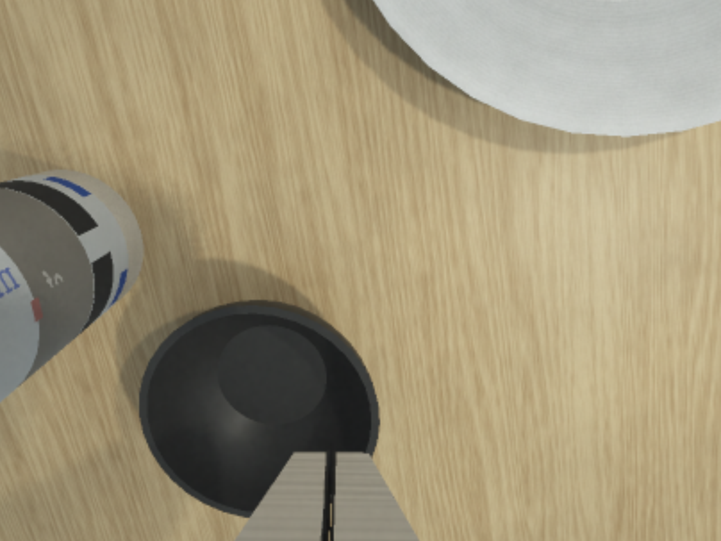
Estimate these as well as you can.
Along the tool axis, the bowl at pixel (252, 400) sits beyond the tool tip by 100 millimetres.
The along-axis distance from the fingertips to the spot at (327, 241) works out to 107 millimetres.
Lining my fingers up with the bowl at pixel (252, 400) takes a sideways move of 36 millimetres to the left.
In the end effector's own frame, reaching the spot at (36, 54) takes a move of 113 millimetres to the left, 89 millimetres up and 114 millimetres forward.
